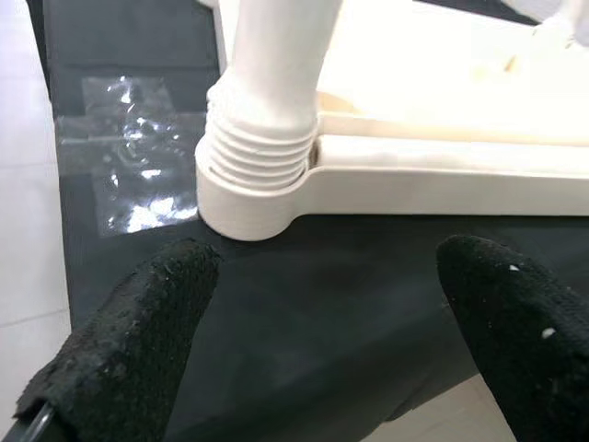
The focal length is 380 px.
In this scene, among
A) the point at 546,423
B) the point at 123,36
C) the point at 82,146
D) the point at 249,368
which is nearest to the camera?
the point at 546,423

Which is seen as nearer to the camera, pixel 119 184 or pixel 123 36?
pixel 119 184

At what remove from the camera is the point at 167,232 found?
0.180 m

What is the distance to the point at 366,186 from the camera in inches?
7.72

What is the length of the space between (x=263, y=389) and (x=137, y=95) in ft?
0.664

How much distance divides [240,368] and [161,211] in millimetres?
88

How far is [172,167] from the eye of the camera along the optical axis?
0.210m

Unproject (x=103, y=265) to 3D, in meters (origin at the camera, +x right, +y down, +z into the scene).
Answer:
(-0.085, 0.020, 0.163)

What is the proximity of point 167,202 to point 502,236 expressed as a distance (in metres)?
0.204

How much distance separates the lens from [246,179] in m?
0.162

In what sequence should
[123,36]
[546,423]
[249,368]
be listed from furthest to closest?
[123,36]
[249,368]
[546,423]

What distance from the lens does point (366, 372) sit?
16.4 centimetres

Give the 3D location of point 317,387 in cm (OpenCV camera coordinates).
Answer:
(0.8, 6.8, 15.2)

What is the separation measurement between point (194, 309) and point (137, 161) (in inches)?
5.85

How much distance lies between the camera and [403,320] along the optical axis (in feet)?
0.591

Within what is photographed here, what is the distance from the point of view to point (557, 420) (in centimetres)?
6.1

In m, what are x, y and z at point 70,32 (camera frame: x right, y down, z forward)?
(-0.169, -0.140, 0.276)

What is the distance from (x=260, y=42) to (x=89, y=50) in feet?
0.672

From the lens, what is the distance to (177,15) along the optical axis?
333mm

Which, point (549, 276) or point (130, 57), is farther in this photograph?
point (130, 57)

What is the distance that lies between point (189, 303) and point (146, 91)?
0.702ft

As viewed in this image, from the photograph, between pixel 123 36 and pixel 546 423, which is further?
pixel 123 36

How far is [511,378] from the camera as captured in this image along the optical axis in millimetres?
71
